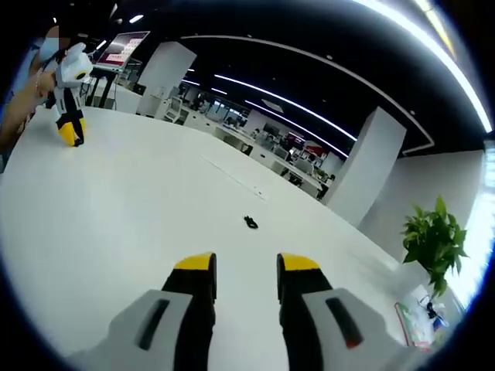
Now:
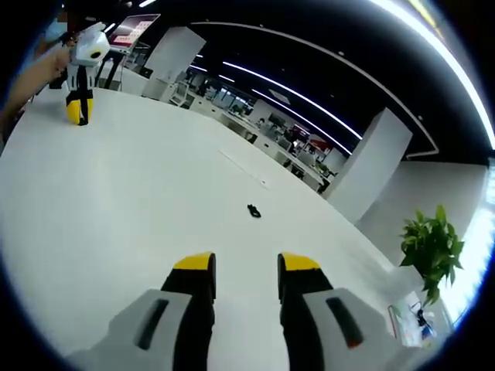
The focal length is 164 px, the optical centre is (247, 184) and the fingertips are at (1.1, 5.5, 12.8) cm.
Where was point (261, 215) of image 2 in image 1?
[258, 226]
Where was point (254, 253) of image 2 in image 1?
[252, 261]
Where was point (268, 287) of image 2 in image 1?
[267, 290]
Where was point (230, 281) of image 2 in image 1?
[229, 287]
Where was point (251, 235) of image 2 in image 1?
[249, 244]
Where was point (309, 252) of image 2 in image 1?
[308, 253]
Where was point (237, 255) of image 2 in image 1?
[235, 263]
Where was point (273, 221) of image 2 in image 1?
[271, 230]
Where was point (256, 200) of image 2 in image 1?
[252, 211]
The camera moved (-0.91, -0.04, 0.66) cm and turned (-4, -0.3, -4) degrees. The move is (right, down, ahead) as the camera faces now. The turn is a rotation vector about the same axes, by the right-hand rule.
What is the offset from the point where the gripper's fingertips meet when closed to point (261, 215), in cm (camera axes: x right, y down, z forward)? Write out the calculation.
Same point in image 1: (258, 226)
Lens distortion: small
With the camera's turn undone = (258, 226) rotated by (4, 0.3, 4) degrees = (256, 215)
Shift in x = 256 - 261 = -5 px, too small to triangulate
Estimated depth ≈ 32.2 cm
Right of the camera ≈ 2.9 cm
Down from the camera ≈ 6.2 cm
Offset = (right, down, depth) - fingertips = (2.9, 6.2, 32.2) - (1.1, 5.5, 12.8) = (1.8, 0.7, 19.4) cm
Between the fingers? no
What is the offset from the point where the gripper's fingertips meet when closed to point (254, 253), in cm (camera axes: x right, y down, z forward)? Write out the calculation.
Same point in image 1: (252, 261)
Lens distortion: small
With the camera's turn undone = (252, 261) rotated by (4, 0.3, 4) degrees = (248, 248)
Shift in x = 248 - 254 = -6 px, too small to triangulate
Estimated depth ≈ 21.5 cm
Right of the camera ≈ 1.1 cm
Down from the camera ≈ 9.8 cm
Offset = (right, down, depth) - fingertips = (1.1, 9.8, 21.5) - (1.1, 5.5, 12.8) = (0.0, 4.3, 8.7) cm
Between the fingers? no
